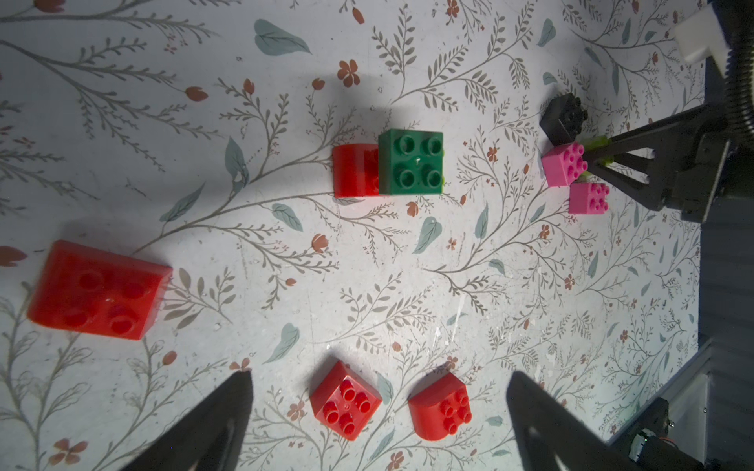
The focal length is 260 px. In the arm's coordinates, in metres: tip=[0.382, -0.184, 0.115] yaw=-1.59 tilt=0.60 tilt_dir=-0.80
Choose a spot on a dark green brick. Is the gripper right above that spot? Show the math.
Dark green brick: pixel (409, 166)
Spot straight below the gripper: (314, 305)
Error right in the image ≈ 0.038 m
Error up in the image ≈ 0.082 m
Image right, in the arm's axes = (cos(yaw), sin(yaw)) = (cos(-1.59), sin(-1.59)) = (-0.019, -1.000)
Image up, in the arm's axes = (-sin(yaw), cos(yaw)) = (1.000, -0.019)
Move = error right × image right + error up × image up = 0.038 × (-0.019, -1.000) + 0.082 × (1.000, -0.019) = (0.081, -0.040) m
New position = tip + move = (0.382, -0.184) + (0.081, -0.040) = (0.463, -0.224) m
Distance to move = √(0.081² + (-0.040)²) = 0.090 m
Lined up (within 0.02 m)? 0.090 ≥ 0.02, so no
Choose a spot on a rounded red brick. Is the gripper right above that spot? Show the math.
Rounded red brick: pixel (352, 176)
Spot straight below the gripper: (314, 305)
Error right in the image ≈ 0.021 m
Error up in the image ≈ 0.081 m
Image right, in the arm's axes = (cos(yaw), sin(yaw)) = (cos(-1.59), sin(-1.59)) = (-0.019, -1.000)
Image up, in the arm's axes = (-sin(yaw), cos(yaw)) = (1.000, -0.019)
Move = error right × image right + error up × image up = 0.021 × (-0.019, -1.000) + 0.081 × (1.000, -0.019) = (0.081, -0.023) m
New position = tip + move = (0.382, -0.184) + (0.081, -0.023) = (0.463, -0.207) m
Distance to move = √(0.081² + (-0.023)²) = 0.084 m
Lined up (within 0.02 m)? 0.084 ≥ 0.02, so no
